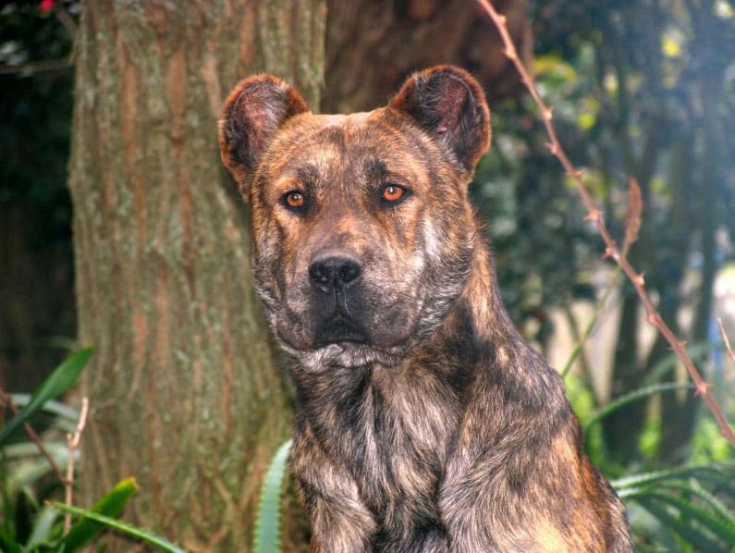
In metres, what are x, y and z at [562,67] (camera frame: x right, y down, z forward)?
(1.72, -1.84, 8.32)

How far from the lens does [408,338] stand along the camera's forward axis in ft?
8.93

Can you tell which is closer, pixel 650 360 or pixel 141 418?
pixel 141 418

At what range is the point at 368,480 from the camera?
2.73m

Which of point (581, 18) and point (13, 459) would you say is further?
point (581, 18)

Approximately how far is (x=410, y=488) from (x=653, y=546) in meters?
2.39

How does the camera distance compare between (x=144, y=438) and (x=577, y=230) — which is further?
(x=577, y=230)

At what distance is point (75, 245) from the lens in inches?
167

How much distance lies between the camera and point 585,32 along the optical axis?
269 inches

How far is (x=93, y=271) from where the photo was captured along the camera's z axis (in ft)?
13.5

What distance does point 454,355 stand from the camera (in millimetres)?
2752

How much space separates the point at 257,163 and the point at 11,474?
3031 millimetres

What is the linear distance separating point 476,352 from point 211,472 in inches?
67.9

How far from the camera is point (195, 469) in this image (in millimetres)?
3994

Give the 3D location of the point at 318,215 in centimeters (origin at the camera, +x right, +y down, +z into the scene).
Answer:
(-14, -18, 276)

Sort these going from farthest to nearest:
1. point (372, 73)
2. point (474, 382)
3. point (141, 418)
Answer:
point (372, 73) > point (141, 418) > point (474, 382)

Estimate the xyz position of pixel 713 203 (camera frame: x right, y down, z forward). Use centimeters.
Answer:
(250, -52, 683)

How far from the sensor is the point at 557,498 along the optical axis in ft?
8.59

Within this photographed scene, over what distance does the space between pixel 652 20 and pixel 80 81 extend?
411 centimetres

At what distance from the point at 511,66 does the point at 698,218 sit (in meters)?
2.44

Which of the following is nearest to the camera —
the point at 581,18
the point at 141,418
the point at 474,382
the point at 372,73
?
the point at 474,382

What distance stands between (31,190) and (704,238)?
16.5 feet

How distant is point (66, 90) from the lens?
672 centimetres
